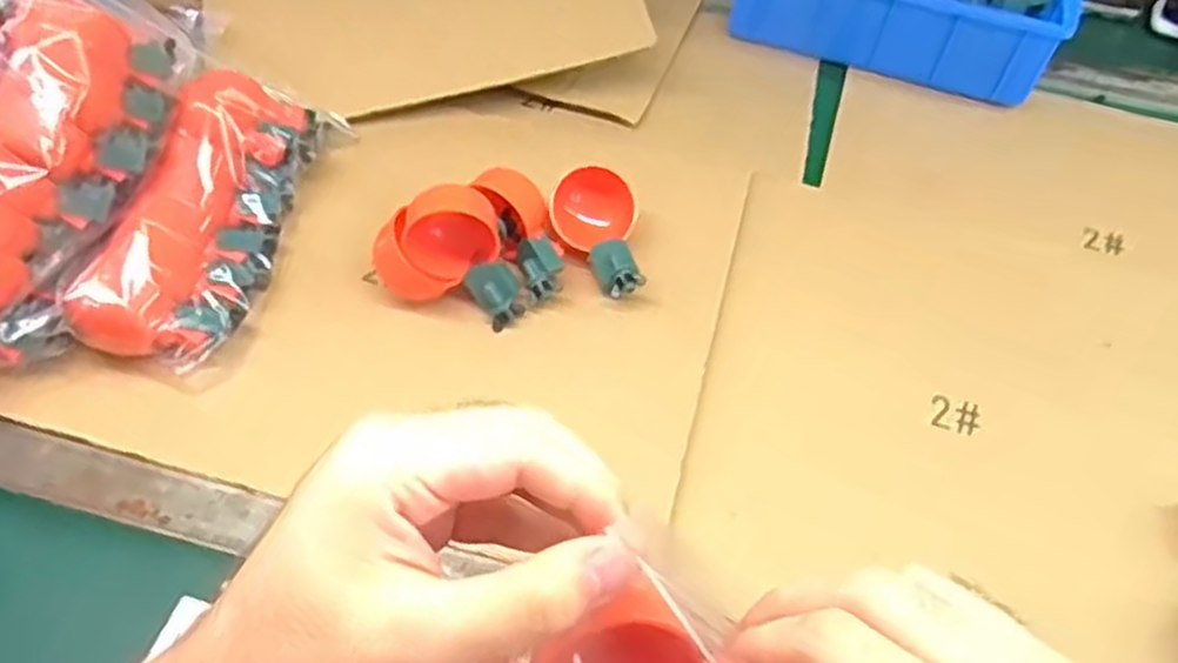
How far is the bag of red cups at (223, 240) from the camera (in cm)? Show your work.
Opposite edges: (279, 92), (123, 358)
Actual span ≈ 21.3 cm
Span in pixels = sqrt((279 - 123)^2 + (358 - 92)^2) = 308 px
Focal length ≈ 880 px
Distance = focal length * actual span / span in pixels = 880 * 21.3 / 308 = 60.9 cm
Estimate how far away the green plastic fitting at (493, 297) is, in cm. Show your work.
Opposite edges: (475, 265), (513, 322)
Actual span ≈ 4.8 cm
Span in pixels = sqrt((513 - 475)^2 + (322 - 265)^2) = 69 px
Distance = focal length * actual span / span in pixels = 880 * 4.8 / 69 = 61.2 cm
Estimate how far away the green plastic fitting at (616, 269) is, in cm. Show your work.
Opposite edges: (601, 241), (628, 295)
Actual span ≈ 4.2 cm
Span in pixels = sqrt((628 - 601)^2 + (295 - 241)^2) = 60 px
Distance = focal length * actual span / span in pixels = 880 * 4.2 / 60 = 61.6 cm
